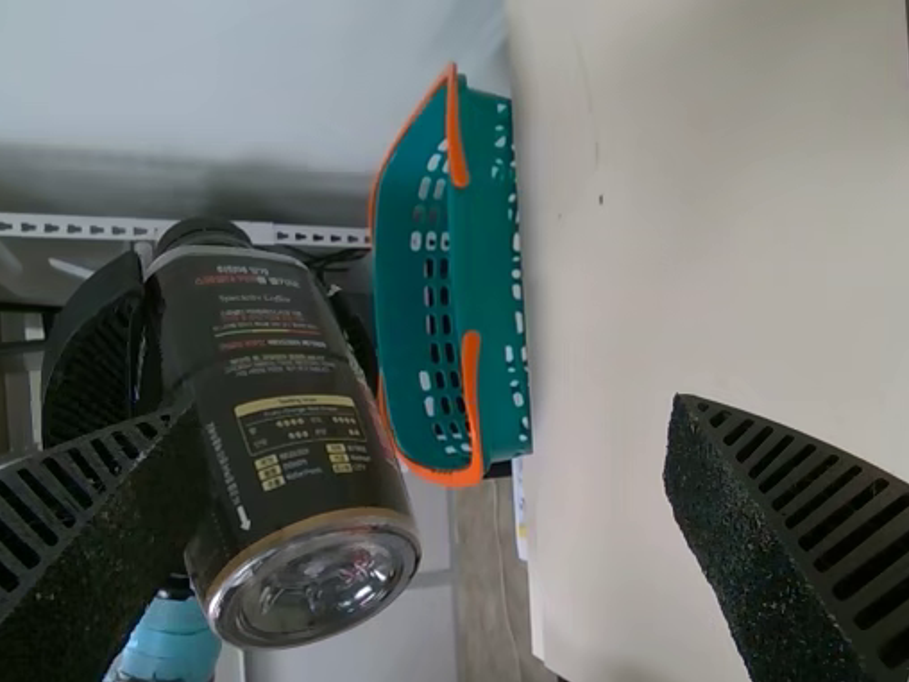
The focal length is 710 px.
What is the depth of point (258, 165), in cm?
113.1
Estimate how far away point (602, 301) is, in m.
0.511
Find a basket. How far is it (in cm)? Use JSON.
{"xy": [494, 294], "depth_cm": 60.0}
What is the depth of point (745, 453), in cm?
9.9
